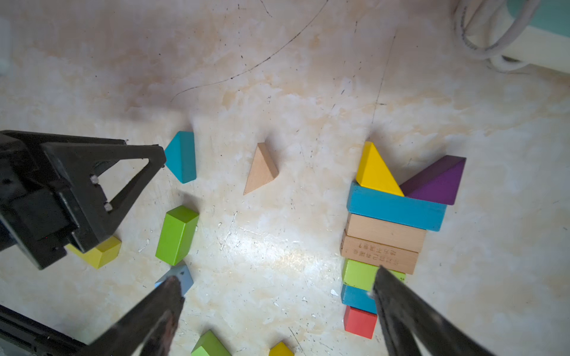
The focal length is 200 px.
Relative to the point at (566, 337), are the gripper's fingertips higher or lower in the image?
higher
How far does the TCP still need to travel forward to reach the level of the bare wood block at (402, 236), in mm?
about 98 mm
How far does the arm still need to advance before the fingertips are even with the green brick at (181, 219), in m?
about 0.131 m
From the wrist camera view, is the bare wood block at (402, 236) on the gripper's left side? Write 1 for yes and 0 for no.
0
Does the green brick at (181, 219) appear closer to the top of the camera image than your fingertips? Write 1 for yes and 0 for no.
1
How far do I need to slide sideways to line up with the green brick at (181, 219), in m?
left: 0.121 m
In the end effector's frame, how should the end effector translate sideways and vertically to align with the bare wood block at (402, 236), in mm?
right: 130 mm / down: 64 mm
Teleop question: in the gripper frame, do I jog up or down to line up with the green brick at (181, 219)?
down
